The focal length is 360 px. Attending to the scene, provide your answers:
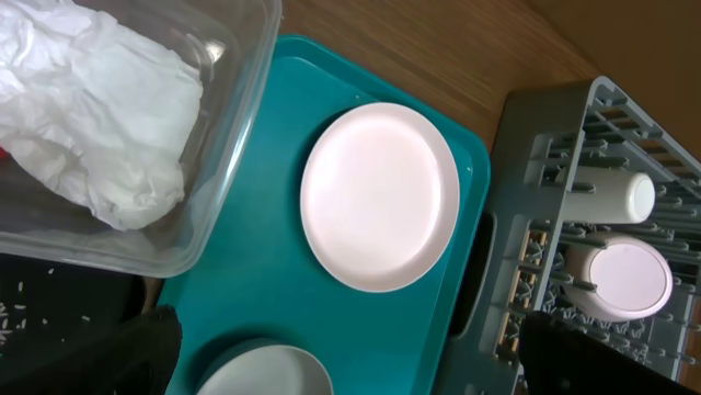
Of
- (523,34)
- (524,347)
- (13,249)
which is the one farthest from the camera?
(523,34)

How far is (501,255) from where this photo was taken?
0.397m

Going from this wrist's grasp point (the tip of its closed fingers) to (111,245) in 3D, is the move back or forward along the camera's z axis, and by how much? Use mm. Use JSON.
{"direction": "forward", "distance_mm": 123}

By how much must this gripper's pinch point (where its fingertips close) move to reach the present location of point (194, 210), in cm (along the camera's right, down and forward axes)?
(-9.6, -2.7, 12.3)

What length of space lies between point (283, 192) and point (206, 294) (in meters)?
0.109

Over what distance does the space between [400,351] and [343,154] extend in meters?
0.229

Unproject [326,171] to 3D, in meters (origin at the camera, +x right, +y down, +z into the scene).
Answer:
(-0.024, -0.026, 0.341)

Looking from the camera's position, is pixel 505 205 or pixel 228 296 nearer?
pixel 228 296

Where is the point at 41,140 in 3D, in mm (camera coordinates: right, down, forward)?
(-195, -36, 221)

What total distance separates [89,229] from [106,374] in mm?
232

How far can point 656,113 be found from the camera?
606mm

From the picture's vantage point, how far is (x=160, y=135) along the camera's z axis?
25.4 centimetres

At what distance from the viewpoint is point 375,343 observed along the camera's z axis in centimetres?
38.3

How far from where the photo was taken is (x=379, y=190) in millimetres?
371

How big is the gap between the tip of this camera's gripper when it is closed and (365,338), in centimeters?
30.4

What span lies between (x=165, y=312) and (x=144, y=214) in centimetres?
19.5

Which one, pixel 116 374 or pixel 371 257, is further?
pixel 371 257

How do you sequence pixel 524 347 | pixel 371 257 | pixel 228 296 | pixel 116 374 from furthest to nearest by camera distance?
pixel 371 257 → pixel 228 296 → pixel 524 347 → pixel 116 374

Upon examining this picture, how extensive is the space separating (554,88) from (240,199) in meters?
0.367

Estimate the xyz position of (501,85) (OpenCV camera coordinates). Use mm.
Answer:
(190, -145, 451)

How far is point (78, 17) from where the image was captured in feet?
0.711

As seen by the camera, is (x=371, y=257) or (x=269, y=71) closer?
(x=269, y=71)

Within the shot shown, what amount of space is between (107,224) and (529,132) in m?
0.427

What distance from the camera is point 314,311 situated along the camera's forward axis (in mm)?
348

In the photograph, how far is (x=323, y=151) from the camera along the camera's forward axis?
33.4 centimetres

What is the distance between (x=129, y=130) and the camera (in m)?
0.242

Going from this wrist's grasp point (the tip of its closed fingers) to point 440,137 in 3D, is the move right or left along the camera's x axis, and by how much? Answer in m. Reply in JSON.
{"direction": "right", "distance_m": 0.095}
